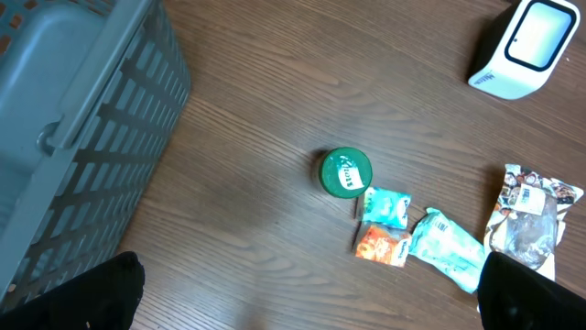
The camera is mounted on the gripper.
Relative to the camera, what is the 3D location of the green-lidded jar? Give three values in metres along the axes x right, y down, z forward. (0.060, 0.008, 0.369)
